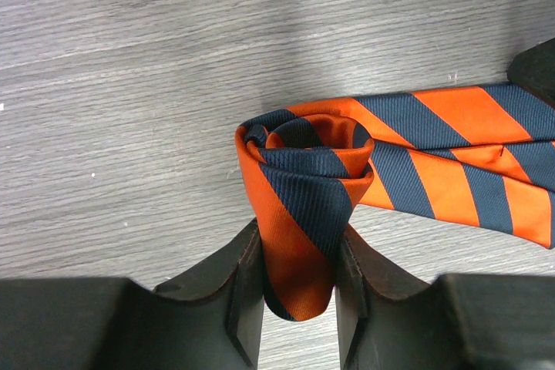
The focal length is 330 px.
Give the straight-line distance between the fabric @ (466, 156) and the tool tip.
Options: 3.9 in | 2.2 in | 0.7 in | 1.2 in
3.9 in
